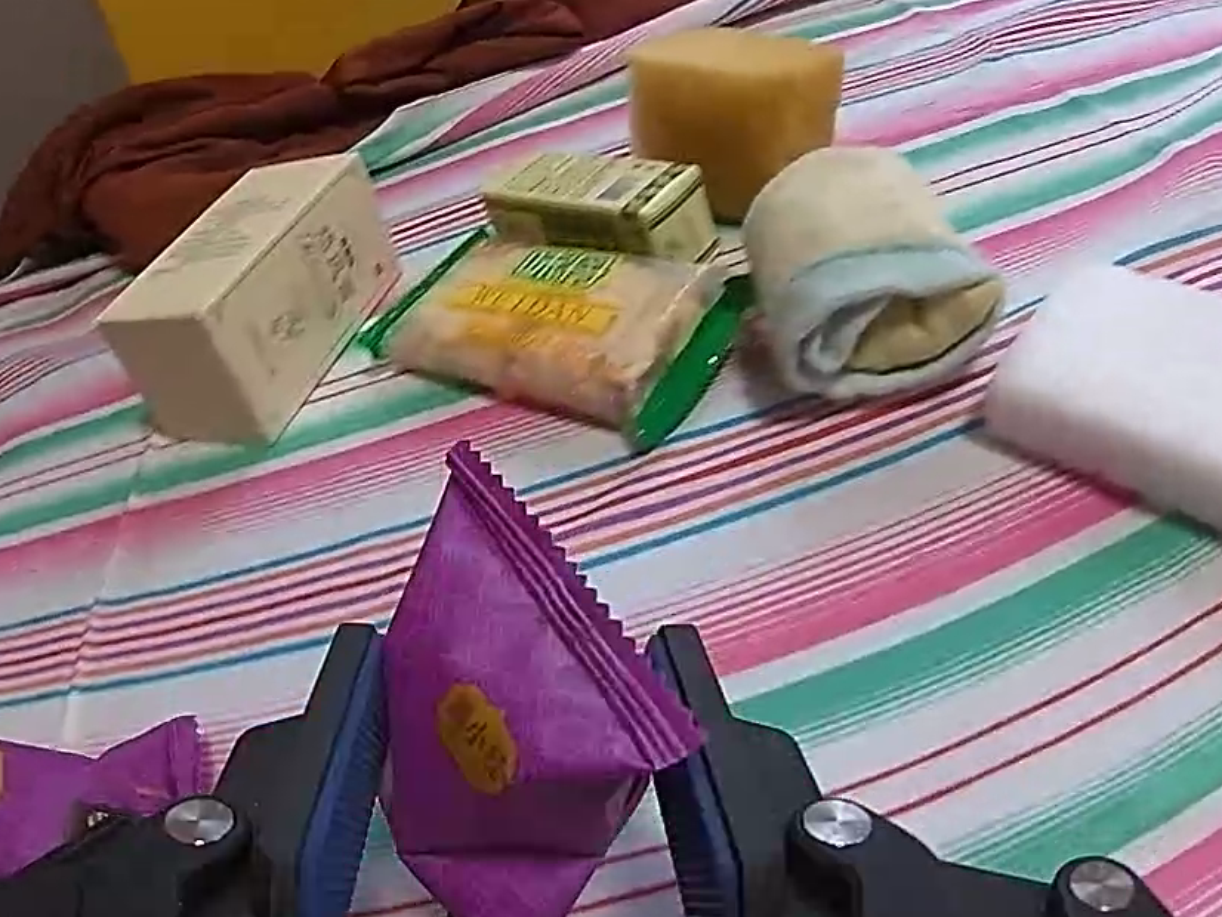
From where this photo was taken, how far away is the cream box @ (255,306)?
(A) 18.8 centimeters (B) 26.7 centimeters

B

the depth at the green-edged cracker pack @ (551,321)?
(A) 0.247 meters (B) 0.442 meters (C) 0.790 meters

A

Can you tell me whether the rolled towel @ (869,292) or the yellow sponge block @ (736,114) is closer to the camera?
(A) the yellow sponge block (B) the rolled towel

B

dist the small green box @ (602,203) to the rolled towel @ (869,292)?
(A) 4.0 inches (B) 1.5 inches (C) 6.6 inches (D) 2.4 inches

A

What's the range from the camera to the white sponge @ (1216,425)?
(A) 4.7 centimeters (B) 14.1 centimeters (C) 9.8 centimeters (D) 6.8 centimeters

B

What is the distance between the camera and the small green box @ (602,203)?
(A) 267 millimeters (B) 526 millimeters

A

